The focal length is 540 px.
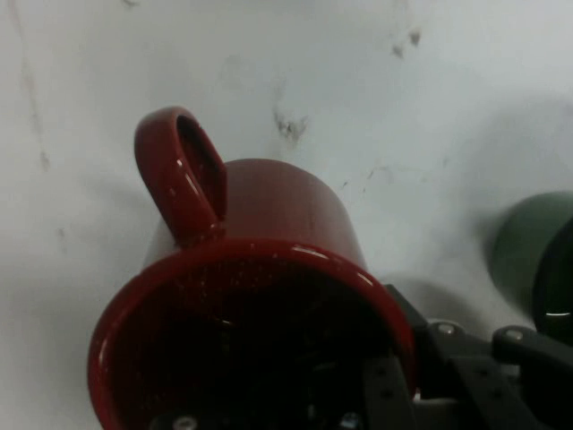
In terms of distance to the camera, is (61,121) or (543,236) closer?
(543,236)

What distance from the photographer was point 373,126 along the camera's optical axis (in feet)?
1.03

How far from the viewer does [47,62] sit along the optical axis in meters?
0.31

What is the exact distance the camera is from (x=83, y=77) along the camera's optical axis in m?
0.31

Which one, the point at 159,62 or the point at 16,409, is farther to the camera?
the point at 16,409

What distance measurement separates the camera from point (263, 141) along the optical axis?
0.32 m

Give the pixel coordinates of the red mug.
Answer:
[268,260]

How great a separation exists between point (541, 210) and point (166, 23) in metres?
0.23

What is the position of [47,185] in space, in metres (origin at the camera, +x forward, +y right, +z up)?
(0.324, -0.142, 0.017)

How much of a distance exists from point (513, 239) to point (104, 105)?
0.796 ft

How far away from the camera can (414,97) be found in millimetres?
310

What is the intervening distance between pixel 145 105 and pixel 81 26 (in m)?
0.06

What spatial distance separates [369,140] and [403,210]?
0.05 m

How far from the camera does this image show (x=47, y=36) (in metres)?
0.31

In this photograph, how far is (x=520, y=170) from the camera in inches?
12.36

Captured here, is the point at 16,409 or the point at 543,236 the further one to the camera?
the point at 16,409

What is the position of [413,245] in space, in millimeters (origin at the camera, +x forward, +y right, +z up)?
(322, 75, -18)

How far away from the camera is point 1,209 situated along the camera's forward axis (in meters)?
0.33
